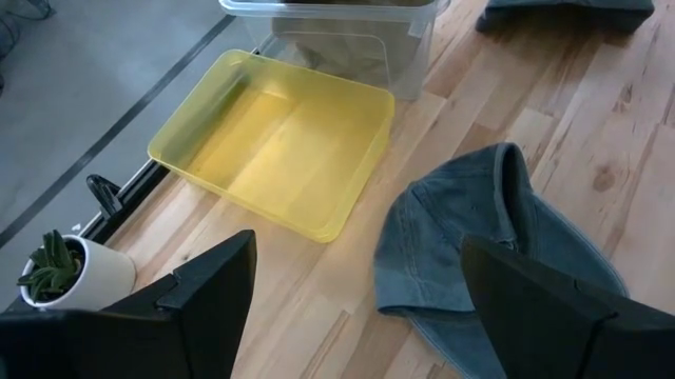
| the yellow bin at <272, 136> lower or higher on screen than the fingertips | Higher. |
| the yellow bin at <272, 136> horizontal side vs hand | Left. |
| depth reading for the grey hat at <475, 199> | 37 cm. |
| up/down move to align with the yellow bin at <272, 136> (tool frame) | Down by 3 cm. |
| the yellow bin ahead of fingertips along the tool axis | 37 cm. |
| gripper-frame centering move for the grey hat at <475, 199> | Right by 14 cm; down by 8 cm. |
